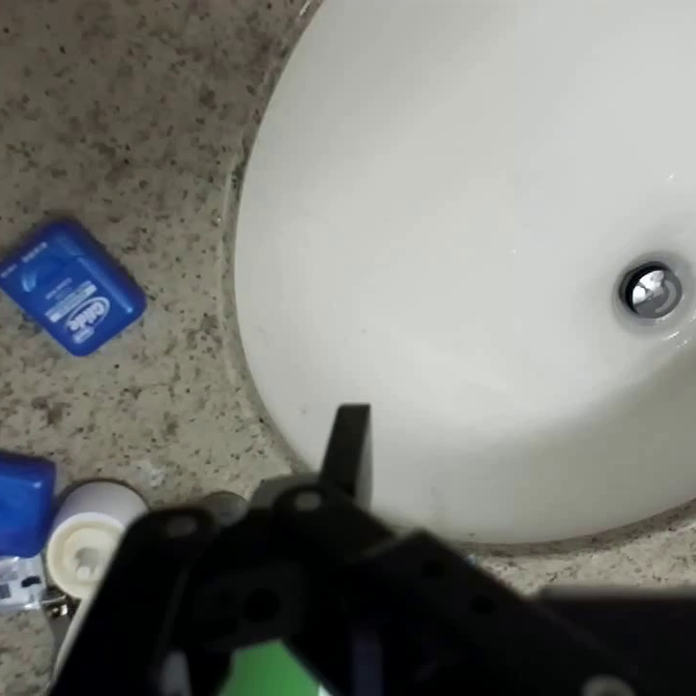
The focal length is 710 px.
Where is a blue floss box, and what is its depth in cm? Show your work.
Pixel: (62, 278)
Endpoints: (35, 321), (107, 253)
Size in the image = sqrt((107 - 35)**2 + (321 - 253)**2) = 99 px
Actual size ~ 4.2 cm
Depth = focal length * actual size / size in the image = 710 * 4.2 / 99 = 30.1 cm
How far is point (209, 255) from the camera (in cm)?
32.2
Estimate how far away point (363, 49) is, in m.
0.308
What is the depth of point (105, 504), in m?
0.343
